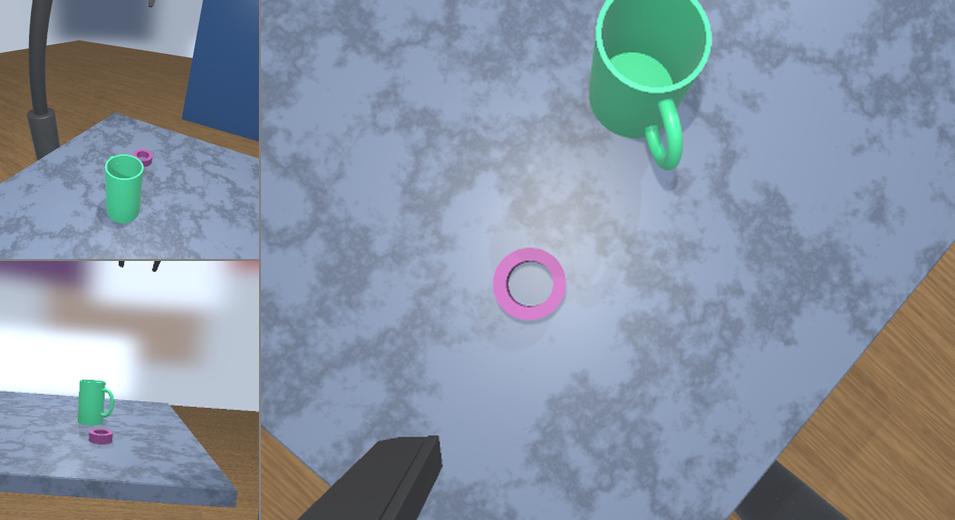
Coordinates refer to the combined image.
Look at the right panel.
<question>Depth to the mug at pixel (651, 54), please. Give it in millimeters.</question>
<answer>450 millimeters</answer>
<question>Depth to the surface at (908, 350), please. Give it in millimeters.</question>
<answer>1159 millimeters</answer>
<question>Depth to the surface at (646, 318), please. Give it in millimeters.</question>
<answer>450 millimeters</answer>
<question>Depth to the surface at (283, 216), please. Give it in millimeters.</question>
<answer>436 millimeters</answer>
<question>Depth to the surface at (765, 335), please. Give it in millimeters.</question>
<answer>456 millimeters</answer>
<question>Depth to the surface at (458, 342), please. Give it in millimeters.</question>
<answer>440 millimeters</answer>
